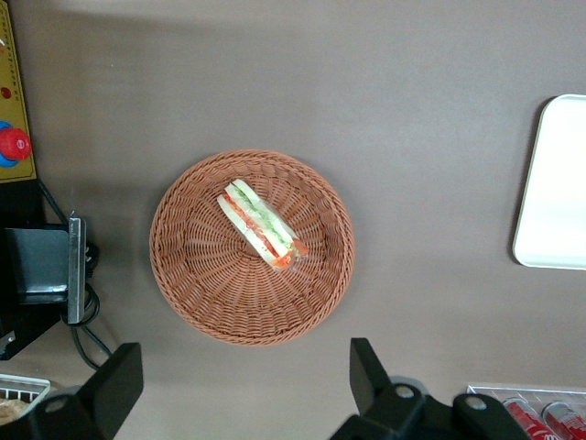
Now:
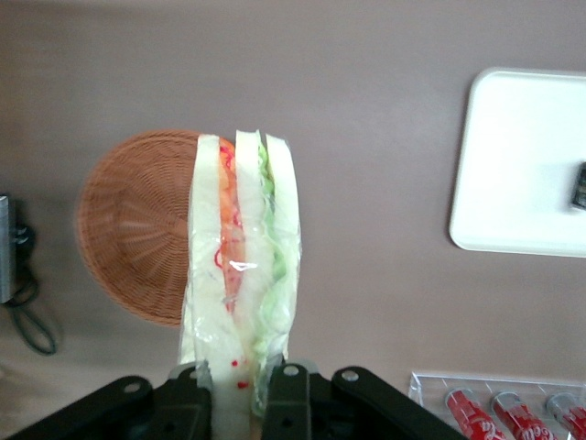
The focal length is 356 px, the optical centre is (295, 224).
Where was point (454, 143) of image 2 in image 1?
[521, 163]
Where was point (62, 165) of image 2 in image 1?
[129, 182]
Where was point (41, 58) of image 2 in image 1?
[113, 74]
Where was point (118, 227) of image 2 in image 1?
[187, 245]
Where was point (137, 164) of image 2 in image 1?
[211, 183]
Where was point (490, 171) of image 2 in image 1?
[554, 191]
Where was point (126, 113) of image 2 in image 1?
[198, 130]
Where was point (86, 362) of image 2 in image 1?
[145, 378]
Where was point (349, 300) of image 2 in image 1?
[411, 315]
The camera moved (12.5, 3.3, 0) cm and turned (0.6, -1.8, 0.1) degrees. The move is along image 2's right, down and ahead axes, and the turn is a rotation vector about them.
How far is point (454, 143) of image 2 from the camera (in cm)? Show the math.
Match in image 1: (521, 163)
Lens distortion: small
With the camera's turn undone = (521, 163) rotated by (-0.6, 1.8, -0.1) degrees = (536, 165)
Shift in x = 536 - 454 = 82 px
Pixels from centre = 536 - 295 = 241 px
Depth = (focal length * move right - pixels from centre * move ahead) / shift = (356 * 12.5 - 241 * 0) / 82 = (4450 - 0) / 82 = 4450 / 82 = 54.3 cm
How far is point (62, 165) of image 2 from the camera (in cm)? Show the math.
Match in image 1: (129, 182)
Lens distortion: small
With the camera's turn undone = (129, 182) rotated by (-0.6, 1.8, -0.1) degrees = (143, 187)
Shift in x = 143 - 62 = 81 px
Pixels from centre = 143 - 295 = -152 px
Depth = (focal length * move right - pixels from centre * move ahead) / shift = (356 * 12.5 - (-152) * 0) / 81 = (4450 - 0) / 81 = 4450 / 81 = 54.9 cm
